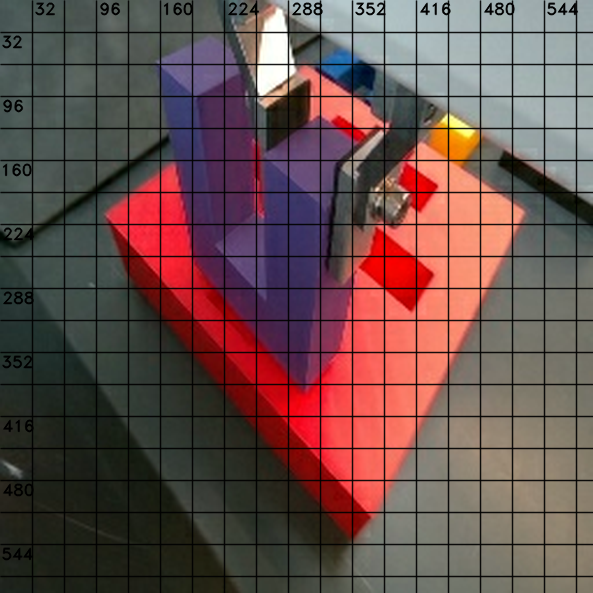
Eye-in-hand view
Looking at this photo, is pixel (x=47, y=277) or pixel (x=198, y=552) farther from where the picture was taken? Pixel (x=47, y=277).
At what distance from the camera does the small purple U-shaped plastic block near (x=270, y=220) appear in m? 0.148 m.
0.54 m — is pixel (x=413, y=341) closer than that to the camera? Yes.
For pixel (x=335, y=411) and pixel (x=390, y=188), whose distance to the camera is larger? Pixel (x=335, y=411).
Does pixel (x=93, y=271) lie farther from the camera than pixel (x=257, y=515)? Yes.
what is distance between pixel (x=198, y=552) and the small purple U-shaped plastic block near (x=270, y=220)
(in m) 0.158 m.
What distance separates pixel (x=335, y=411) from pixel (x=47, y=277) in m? 0.252 m.
